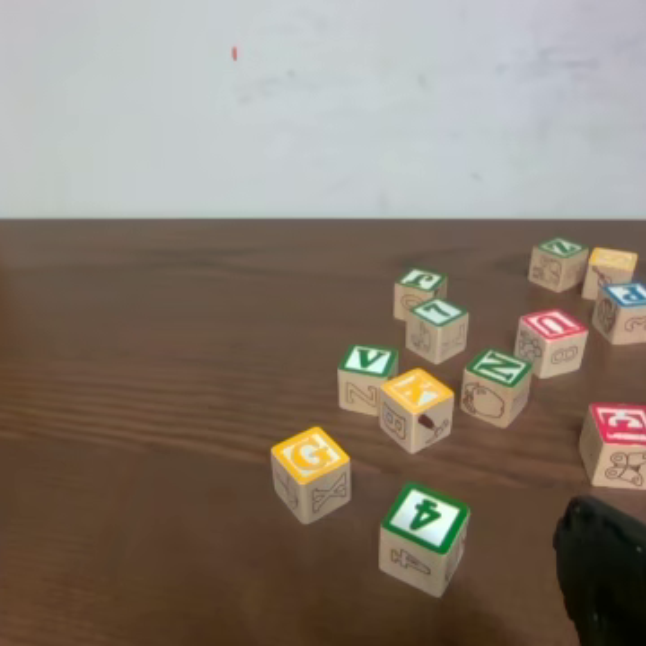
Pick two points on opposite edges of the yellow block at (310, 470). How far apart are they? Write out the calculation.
Actual size ≈ 4.3 cm
Opposite edges: (293, 436), (331, 513)
Size in pixels = √((331 - 293)² + (513 - 436)²) = 86 px
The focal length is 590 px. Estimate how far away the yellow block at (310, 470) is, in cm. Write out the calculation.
Depth = focal length × actual size / size in pixels = 590 × 4.3 / 86 = 29.5 cm
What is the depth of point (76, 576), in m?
0.28
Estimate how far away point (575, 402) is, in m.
0.35
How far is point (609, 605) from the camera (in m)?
0.08
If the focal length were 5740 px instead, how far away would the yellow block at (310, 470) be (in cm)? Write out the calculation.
Depth = focal length × actual size / size in pixels = 5740 × 4.3 / 86 = 287.0 cm
